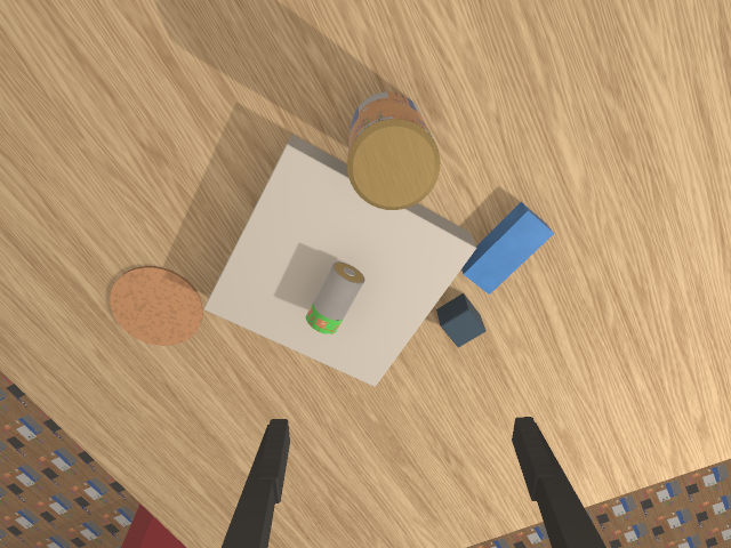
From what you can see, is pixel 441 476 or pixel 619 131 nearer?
pixel 619 131

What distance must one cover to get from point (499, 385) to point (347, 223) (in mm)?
278

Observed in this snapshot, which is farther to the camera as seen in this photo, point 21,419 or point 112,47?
point 21,419

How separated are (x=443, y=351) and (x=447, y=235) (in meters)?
0.161

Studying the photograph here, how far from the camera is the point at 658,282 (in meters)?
0.562

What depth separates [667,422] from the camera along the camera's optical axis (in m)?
0.651

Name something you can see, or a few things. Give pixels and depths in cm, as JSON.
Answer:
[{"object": "battery", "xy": [335, 298], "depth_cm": 48.7}, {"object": "box", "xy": [322, 234], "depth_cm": 49.4}, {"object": "can", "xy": [391, 152], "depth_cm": 37.5}, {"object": "coaster", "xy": [157, 305], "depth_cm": 56.8}, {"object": "block", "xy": [506, 248], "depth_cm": 51.6}]

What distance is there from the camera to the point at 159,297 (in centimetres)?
56.4

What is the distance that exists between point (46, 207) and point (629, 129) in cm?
55.1

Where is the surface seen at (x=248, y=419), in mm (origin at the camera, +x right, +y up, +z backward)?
(-139, -174, -646)

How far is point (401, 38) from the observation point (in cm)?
45.4

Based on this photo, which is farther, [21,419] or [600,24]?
[21,419]

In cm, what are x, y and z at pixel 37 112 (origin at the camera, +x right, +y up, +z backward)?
(-29.1, 14.3, -48.1)

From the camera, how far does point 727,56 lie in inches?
18.16

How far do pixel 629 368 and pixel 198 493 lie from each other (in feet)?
1.817

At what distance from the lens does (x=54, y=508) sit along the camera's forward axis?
1.948 metres

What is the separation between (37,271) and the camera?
0.554 meters

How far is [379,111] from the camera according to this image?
0.399m
